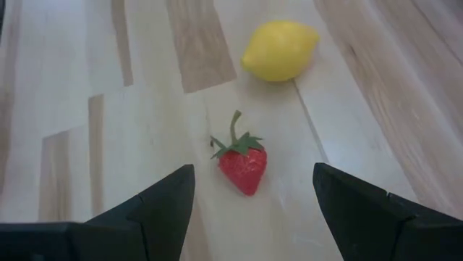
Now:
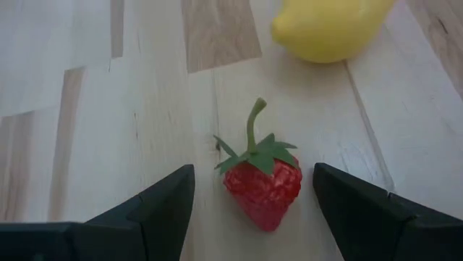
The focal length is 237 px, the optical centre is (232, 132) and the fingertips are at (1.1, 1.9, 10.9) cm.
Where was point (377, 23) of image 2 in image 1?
[309, 53]
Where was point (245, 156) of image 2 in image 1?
[231, 147]
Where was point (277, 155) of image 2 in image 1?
[251, 145]
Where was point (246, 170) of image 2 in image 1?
[232, 155]
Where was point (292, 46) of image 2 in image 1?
[255, 73]
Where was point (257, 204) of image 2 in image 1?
[240, 175]
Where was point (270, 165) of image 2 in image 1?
[246, 150]
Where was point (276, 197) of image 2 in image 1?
[251, 169]
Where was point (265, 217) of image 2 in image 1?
[246, 183]
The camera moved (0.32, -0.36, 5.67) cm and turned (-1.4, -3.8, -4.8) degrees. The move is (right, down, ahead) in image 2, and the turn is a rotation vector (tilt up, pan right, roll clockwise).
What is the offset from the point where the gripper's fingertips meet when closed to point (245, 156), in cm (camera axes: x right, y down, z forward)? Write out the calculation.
Same point in image 1: (231, 147)
Lens distortion: small
With the camera's turn undone = (231, 147) rotated by (1.4, 3.8, 4.8) degrees = (246, 142)
Shift in y = 142 − 156 = -14 px
Pixels from centre = 142 − 132 = 10 px
Depth = (focal length × move down − pixels from centre × move ahead) / shift = (237 × (-0.36) − 10 × 5.67) / (-14) = (-85.32 − 56.7) / (-14) = -142.02 / (-14) = 10.1 cm
Right of the camera = (x − centre x) × depth / focal length = (245 − 232) × 10.1 / 237 = 0.6 cm
Down from the camera = (y − centre y) × depth / focal length = (156 − 132) × 10.1 / 237 = 1.0 cm
From the fingertips = (right, down, depth) − fingertips = (0.6, 1.0, 10.1) − (1.1, 1.9, 10.9) = (-0.5, -0.9, -0.8) cm
Between the fingers? maybe
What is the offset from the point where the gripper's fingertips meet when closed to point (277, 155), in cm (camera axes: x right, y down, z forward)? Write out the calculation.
Same point in image 1: (251, 145)
Lens distortion: small
With the camera's turn undone = (251, 145) rotated by (1.4, 3.8, 4.8) degrees = (266, 141)
Shift in y = 141 − 155 = -14 px
Pixels from centre = 141 − 132 = 9 px
Depth = (focal length × move down − pixels from centre × move ahead) / shift = (237 × (-0.36) − 9 × 5.67) / (-14) = (-85.32 − 51.03) / (-14) = -136.35 / (-14) = 9.7 cm
Right of the camera = (x − centre x) × depth / focal length = (277 − 232) × 9.7 / 237 = 1.8 cm
Down from the camera = (y − centre y) × depth / focal length = (155 − 132) × 9.7 / 237 = 0.9 cm
From the fingertips = (right, down, depth) − fingertips = (1.8, 0.9, 9.7) − (1.1, 1.9, 10.9) = (0.7, -1.0, -1.2) cm
Between the fingers? maybe
